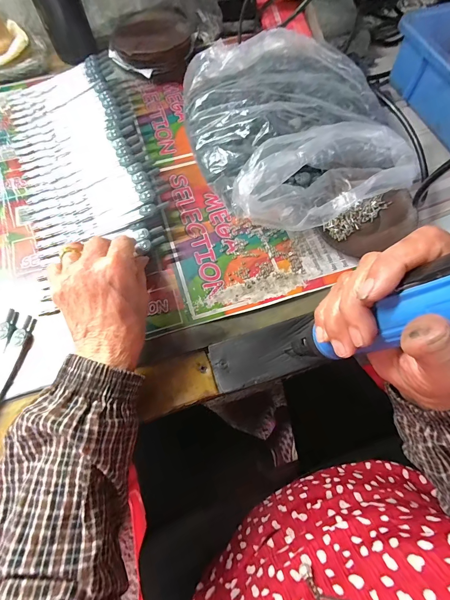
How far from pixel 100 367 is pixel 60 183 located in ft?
0.867

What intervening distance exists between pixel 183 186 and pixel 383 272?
0.991 feet

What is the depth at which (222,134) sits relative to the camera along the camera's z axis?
0.371 meters

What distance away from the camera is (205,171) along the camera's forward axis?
1.256ft

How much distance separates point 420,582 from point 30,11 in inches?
31.48

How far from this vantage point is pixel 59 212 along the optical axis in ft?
1.173

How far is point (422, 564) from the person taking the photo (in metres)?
0.199

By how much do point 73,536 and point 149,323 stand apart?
6.95 inches

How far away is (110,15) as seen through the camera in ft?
1.643

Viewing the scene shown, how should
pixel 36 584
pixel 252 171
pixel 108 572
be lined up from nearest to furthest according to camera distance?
pixel 36 584, pixel 108 572, pixel 252 171

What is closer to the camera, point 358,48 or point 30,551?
point 30,551

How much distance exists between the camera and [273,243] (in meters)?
0.352

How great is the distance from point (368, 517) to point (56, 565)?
24.1 cm

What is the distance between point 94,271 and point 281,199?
8.29 inches

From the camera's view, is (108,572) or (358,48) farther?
(358,48)

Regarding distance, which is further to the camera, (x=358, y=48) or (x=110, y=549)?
(x=358, y=48)

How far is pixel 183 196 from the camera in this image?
0.380 meters

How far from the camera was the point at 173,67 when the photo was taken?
0.465 m

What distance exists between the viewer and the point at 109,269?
231 mm

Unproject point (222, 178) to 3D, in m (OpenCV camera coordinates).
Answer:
(-0.003, -0.149, 0.370)

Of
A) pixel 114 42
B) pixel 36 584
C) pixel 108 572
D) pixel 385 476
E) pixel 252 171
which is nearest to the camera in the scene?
pixel 36 584

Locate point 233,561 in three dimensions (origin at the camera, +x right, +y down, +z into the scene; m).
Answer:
(0.009, 0.282, 0.324)

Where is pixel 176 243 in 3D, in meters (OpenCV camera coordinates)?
(-0.057, -0.066, 0.354)
